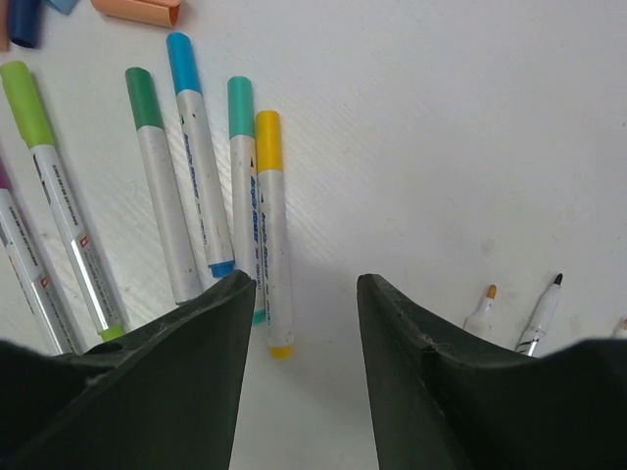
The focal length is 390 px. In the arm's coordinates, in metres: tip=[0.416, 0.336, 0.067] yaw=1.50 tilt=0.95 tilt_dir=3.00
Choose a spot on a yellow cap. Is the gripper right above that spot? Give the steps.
Yellow cap: at (268, 121)
Going straight down, the gripper lands at: (296, 275)
Gap right in the image: about -0.015 m
Gap up in the image: about 0.076 m
Image right, in the arm's axes = (cos(yaw), sin(yaw)) = (cos(1.50), sin(1.50)) = (0.071, 0.997)
Image up, in the arm's axes = (-sin(yaw), cos(yaw)) = (-0.997, 0.071)
Move = gap right * image right + gap up * image up = -0.015 * (0.071, 0.997) + 0.076 * (-0.997, 0.071) = (-0.077, -0.010) m
Goal = tip + move = (0.416, 0.336) + (-0.077, -0.010) = (0.339, 0.326) m
Length of the move = sqrt((-0.077)^2 + (-0.010)^2) = 0.078 m
Lined up (within 0.02 m)? 0.078 >= 0.02, so no
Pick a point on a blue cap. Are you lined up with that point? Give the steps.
Blue cap: at (183, 68)
Going straight down, the gripper lands at: (296, 275)
Gap right in the image: about -0.057 m
Gap up in the image: about 0.101 m
Image right, in the arm's axes = (cos(yaw), sin(yaw)) = (cos(1.50), sin(1.50)) = (0.071, 0.997)
Image up, in the arm's axes = (-sin(yaw), cos(yaw)) = (-0.997, 0.071)
Move = gap right * image right + gap up * image up = -0.057 * (0.071, 0.997) + 0.101 * (-0.997, 0.071) = (-0.105, -0.050) m
Goal = tip + move = (0.416, 0.336) + (-0.105, -0.050) = (0.311, 0.286) m
Length of the move = sqrt((-0.105)^2 + (-0.050)^2) = 0.116 m
Lined up (within 0.02 m)? 0.116 >= 0.02, so no
